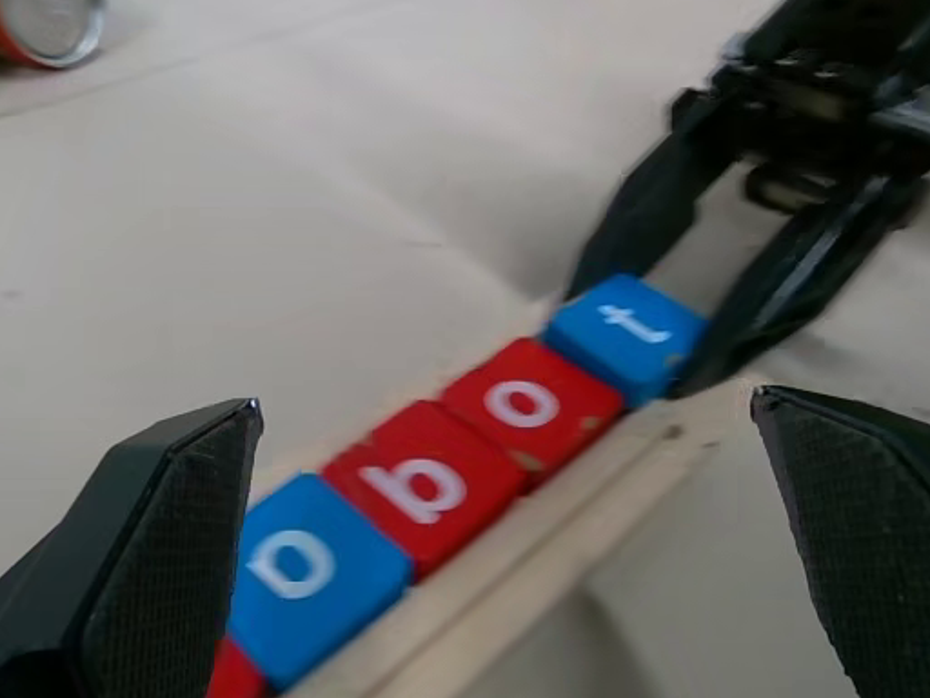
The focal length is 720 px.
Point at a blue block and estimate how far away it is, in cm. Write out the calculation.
Position in the image: (625, 333)
Edge pixels: (574, 301), (677, 370)
Size in pixels = √((677 − 574)² + (370 − 301)²) = 124 px
Real size ≈ 3.0 cm
Depth = focal length × real size / size in pixels = 720 × 3.0 / 124 = 17.4 cm
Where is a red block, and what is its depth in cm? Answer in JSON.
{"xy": [424, 477], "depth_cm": 14.4}
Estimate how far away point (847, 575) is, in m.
0.081
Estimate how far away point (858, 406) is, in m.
0.087
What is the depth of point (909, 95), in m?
0.158
